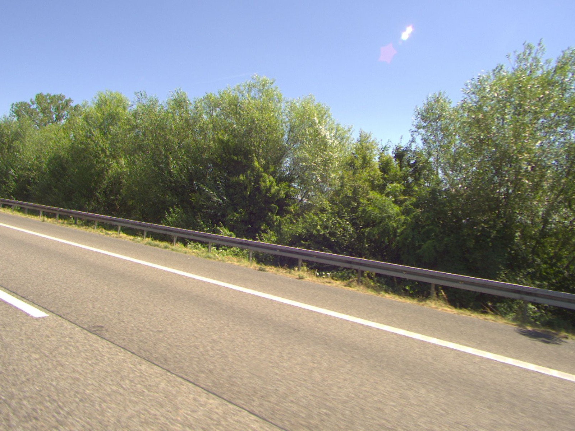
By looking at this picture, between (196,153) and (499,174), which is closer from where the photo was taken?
(499,174)

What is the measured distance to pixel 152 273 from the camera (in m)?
7.95

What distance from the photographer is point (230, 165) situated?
60.3ft

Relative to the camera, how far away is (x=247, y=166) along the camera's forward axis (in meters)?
17.8

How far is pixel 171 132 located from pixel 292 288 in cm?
1381

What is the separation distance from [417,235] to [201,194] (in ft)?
36.6

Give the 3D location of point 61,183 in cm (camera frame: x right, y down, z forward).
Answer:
(-1619, -220, 2542)

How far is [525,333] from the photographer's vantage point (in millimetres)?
6738

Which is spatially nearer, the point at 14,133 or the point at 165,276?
the point at 165,276

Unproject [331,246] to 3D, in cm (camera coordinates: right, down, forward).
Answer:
(168, 112, 1345)

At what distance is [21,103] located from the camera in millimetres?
77851

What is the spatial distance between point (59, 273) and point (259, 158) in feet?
40.3

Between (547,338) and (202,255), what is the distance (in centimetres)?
968

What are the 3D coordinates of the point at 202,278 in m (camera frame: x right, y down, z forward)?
(-2.00, 1.41, 8.25)

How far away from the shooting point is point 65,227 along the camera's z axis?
17.5 meters

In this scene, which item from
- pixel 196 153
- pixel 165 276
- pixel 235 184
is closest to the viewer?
pixel 165 276

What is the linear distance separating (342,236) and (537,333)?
679cm

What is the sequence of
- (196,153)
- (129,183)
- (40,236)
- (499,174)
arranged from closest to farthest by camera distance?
1. (499,174)
2. (40,236)
3. (196,153)
4. (129,183)

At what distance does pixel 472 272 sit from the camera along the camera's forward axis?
1395cm

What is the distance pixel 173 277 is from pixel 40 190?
2530cm

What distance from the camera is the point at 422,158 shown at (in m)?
13.8

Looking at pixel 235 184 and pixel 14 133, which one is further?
pixel 14 133

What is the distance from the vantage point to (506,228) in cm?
1127
